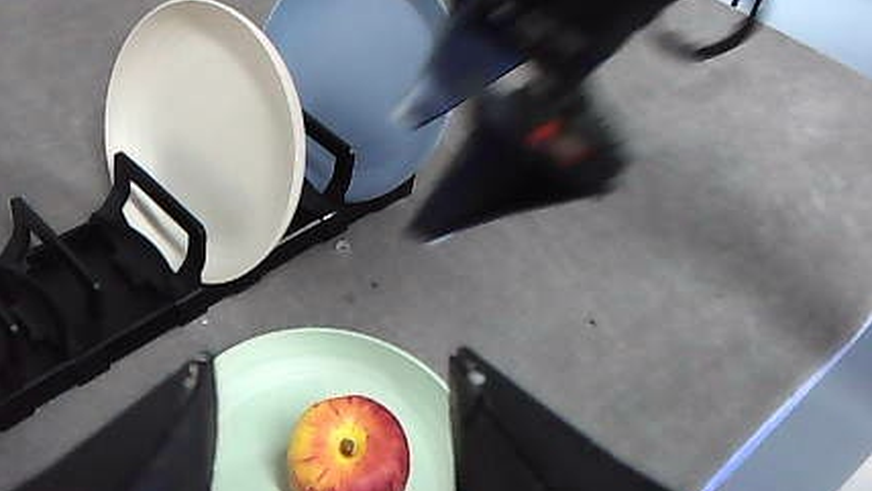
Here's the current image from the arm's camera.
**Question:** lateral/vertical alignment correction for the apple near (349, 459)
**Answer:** Adjust 0.8 centimeters right and 24.6 centimeters down.

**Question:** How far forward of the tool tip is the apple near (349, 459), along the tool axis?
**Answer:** Around 31.5 centimeters forward.

